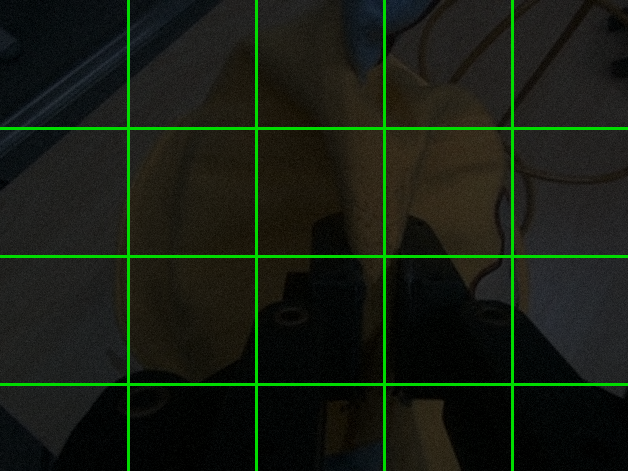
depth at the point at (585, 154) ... 45.0 cm
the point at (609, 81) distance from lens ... 48.5 cm
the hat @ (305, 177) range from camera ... 14.8 cm
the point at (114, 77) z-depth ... 120.9 cm
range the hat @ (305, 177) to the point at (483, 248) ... 6.5 cm
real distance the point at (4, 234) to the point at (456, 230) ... 42.7 cm
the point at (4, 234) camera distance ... 40.2 cm
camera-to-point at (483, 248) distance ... 13.9 cm
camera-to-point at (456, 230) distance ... 13.7 cm
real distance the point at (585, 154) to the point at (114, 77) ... 119.9 cm
